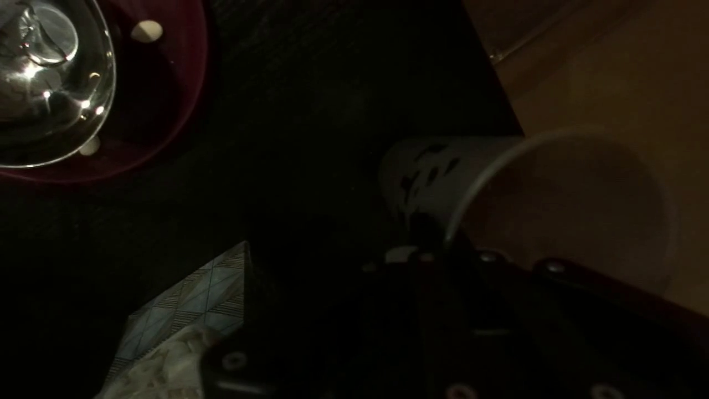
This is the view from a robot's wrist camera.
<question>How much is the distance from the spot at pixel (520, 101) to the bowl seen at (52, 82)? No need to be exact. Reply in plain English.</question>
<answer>Around 26 inches.</answer>
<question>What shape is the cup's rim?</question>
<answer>The cup's rim is round.</answer>
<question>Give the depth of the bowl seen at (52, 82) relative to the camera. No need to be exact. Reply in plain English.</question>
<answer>That's 9 inches.</answer>
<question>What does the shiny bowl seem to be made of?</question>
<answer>Shiny metal, or possibly glass</answer>
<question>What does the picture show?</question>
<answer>A dim view of a dark table with a pale cup near the gripper, a shiny bowl on a dark red plate, and a patterned item with something whitish and textured beside it.</answer>
